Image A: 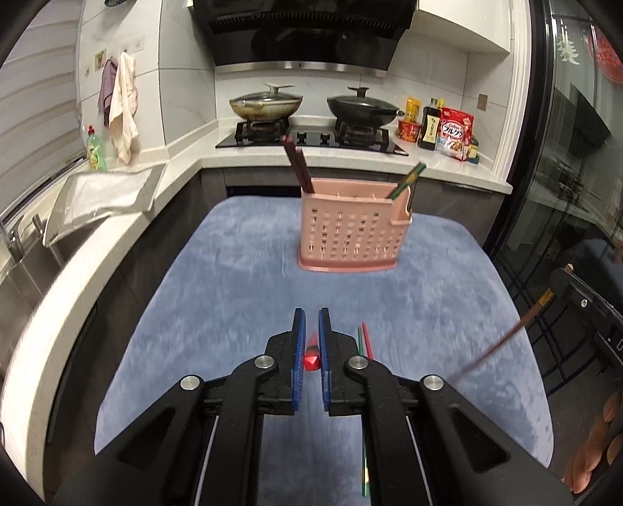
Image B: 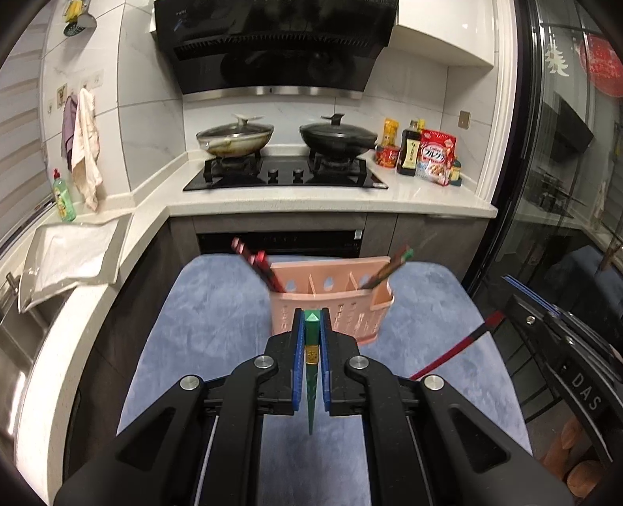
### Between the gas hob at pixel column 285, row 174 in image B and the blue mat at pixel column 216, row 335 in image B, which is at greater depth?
gas hob

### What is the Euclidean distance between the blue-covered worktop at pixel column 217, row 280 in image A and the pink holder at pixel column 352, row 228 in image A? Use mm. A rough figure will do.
241

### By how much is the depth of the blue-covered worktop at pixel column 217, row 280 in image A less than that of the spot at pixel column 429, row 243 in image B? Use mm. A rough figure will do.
531

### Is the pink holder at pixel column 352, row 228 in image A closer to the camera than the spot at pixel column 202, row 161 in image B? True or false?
True.

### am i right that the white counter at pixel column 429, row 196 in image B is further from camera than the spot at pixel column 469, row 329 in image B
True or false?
True.

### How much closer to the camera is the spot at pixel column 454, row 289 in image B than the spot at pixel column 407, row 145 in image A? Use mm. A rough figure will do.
498

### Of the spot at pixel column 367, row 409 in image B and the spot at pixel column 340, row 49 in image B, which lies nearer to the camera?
spot at pixel column 367, row 409 in image B

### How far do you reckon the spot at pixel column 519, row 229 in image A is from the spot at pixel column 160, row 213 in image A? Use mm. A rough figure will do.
1432

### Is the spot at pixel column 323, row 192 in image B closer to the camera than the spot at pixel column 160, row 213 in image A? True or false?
False.

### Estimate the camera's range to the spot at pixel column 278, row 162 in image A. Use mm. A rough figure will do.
773

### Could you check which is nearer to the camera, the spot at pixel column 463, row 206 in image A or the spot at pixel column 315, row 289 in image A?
spot at pixel column 315, row 289 in image A

